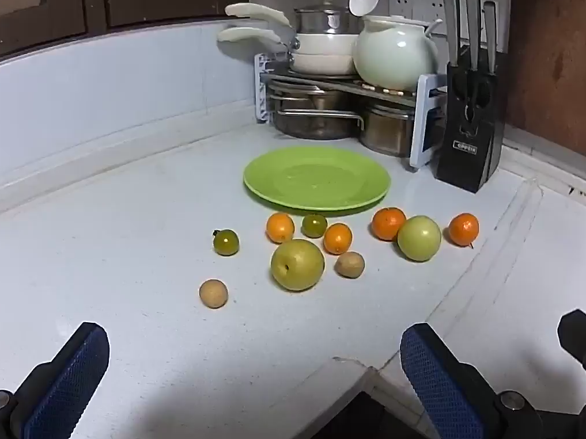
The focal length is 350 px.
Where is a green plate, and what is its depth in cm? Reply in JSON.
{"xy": [305, 178], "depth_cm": 53.7}
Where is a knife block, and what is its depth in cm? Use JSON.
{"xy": [471, 147], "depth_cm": 47.5}
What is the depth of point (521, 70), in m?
0.459
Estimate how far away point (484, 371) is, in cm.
23.2
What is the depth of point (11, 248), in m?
0.413
